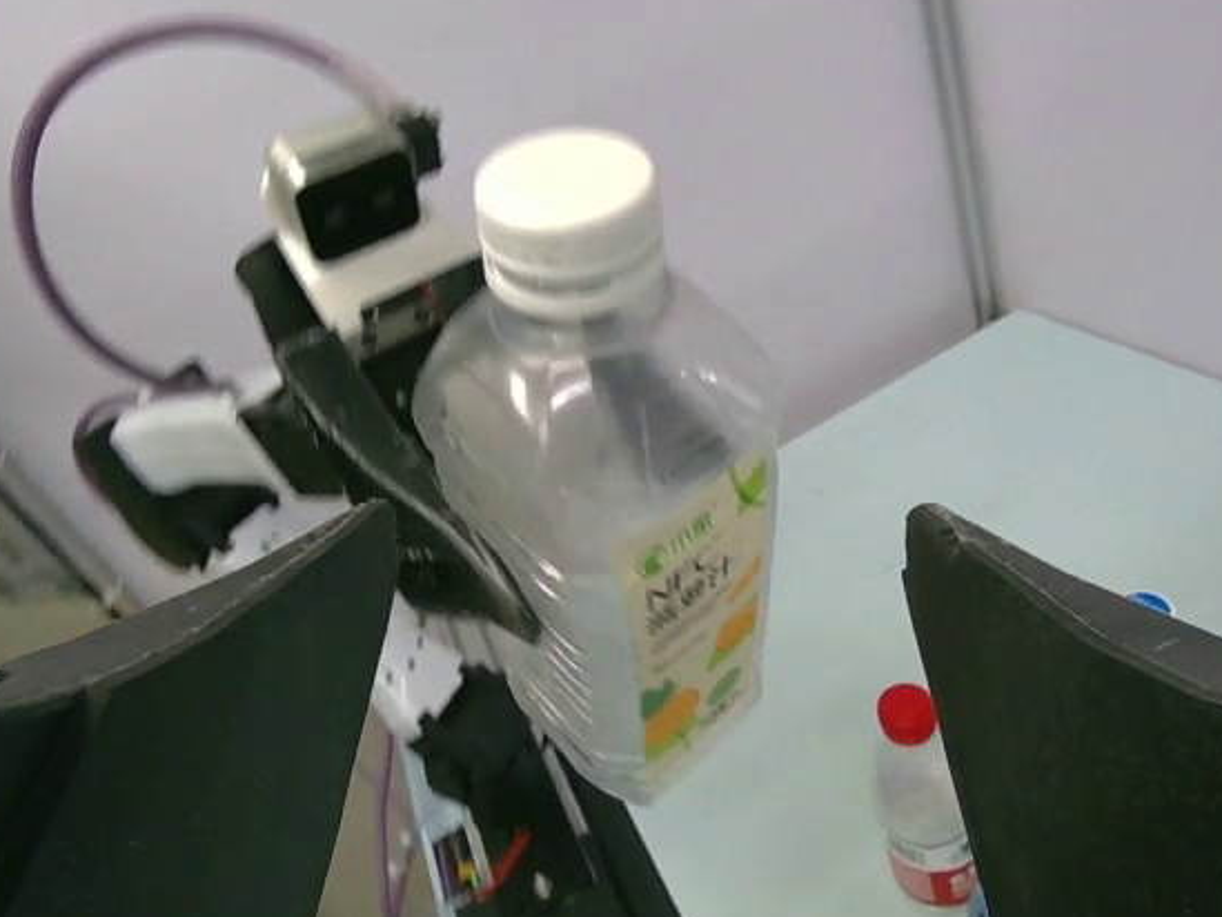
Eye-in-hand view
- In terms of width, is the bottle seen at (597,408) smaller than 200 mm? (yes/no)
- Yes.
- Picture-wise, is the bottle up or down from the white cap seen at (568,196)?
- Down.
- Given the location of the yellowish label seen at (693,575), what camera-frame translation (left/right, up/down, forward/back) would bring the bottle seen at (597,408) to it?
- Right 22 mm; down 42 mm; forward 32 mm.
